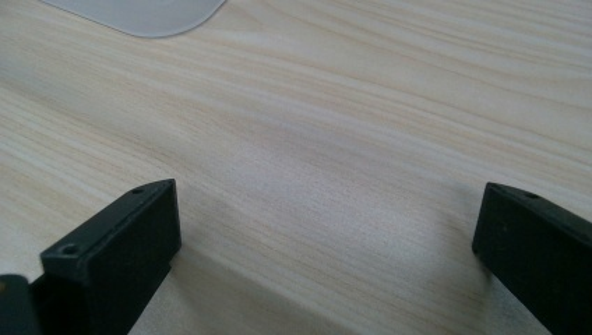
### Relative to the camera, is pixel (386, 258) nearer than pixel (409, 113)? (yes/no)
yes

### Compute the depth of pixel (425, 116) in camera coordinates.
about 11.9 cm

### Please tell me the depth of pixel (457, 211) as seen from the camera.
about 10.2 cm

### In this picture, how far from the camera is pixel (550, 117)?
about 11.7 cm

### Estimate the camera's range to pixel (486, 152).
about 11.1 cm

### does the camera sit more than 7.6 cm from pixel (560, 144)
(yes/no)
yes

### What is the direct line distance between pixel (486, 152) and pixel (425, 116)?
about 2.6 cm

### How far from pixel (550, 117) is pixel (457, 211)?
about 5.8 cm

